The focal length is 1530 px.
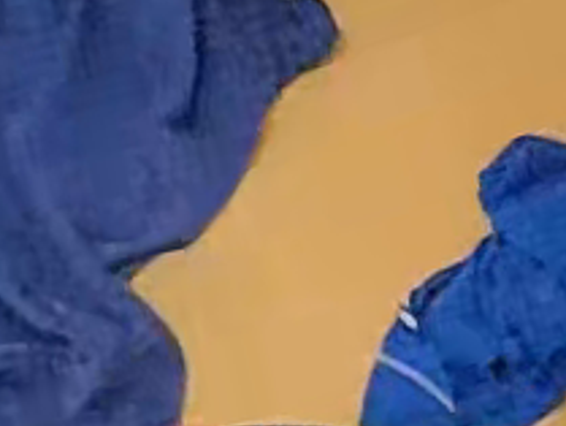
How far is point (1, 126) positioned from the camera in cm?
106.5

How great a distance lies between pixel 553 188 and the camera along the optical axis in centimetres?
100.2

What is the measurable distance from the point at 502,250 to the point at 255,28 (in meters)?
0.263

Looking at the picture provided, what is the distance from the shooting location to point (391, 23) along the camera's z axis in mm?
1322

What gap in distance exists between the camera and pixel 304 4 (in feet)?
3.757

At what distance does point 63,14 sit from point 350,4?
321mm

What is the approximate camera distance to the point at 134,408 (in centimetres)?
94.9

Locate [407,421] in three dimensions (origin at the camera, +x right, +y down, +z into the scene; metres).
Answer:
(0.076, 0.127, 0.933)

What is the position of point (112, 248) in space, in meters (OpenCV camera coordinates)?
(-0.111, 0.023, 0.997)

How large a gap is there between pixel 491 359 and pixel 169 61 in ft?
1.042

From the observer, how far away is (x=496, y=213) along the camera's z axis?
3.271 feet

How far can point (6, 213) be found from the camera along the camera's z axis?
102.2 centimetres

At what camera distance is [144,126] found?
1.047 m

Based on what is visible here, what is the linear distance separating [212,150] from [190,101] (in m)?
0.037

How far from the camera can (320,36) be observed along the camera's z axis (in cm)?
114.9

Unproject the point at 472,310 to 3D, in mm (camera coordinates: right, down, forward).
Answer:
(118, 61, 957)

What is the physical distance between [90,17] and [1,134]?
11.2cm

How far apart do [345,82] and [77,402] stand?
0.472 meters
